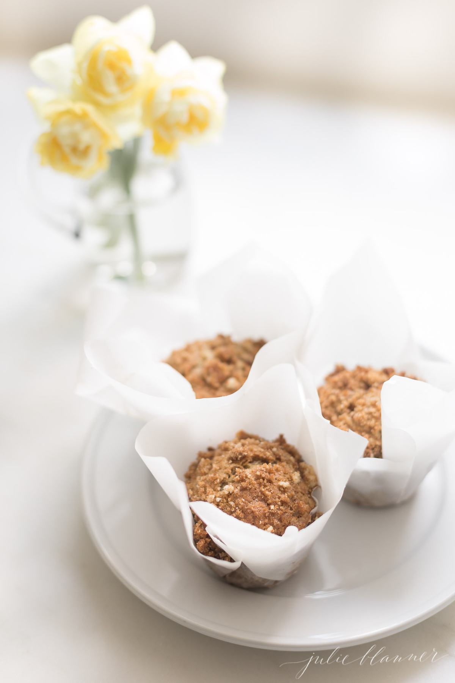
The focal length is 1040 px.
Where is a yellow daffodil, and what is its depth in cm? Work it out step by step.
Pixel: (104, 66)
Edge pixels: (39, 77), (152, 58)
Size in pixels = sqrt((152 - 39)^2 + (77 - 58)^2) = 115 px
Physical size ≈ 6.3 cm
Distance = focal length * physical size / size in pixels = 1040 * 6.3 / 115 = 57.0 cm
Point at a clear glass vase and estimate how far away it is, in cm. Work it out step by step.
Pixel: (123, 214)
Edge pixels: (30, 174), (190, 241)
Size in pixels = sqrt((190 - 30)^2 + (241 - 174)^2) = 173 px
Physical size ≈ 11.2 cm
Distance = focal length * physical size / size in pixels = 1040 * 11.2 / 173 = 67.3 cm
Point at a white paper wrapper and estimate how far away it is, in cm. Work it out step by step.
Pixel: (183, 323)
Edge pixels: (78, 378), (302, 286)
Size in pixels = sqrt((302 - 78)^2 + (378 - 286)^2) = 242 px
Physical size ≈ 13.5 cm
Distance = focal length * physical size / size in pixels = 1040 * 13.5 / 242 = 58.0 cm
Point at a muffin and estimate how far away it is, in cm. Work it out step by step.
Pixel: (251, 486)
Edge pixels: (187, 490), (317, 482)
Size in pixels = sqrt((317 - 187)^2 + (490 - 482)^2) = 130 px
Physical size ≈ 6.3 cm
Distance = focal length * physical size / size in pixels = 1040 * 6.3 / 130 = 50.4 cm
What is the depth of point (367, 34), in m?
0.861
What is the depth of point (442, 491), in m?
0.541
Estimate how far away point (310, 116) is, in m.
0.862
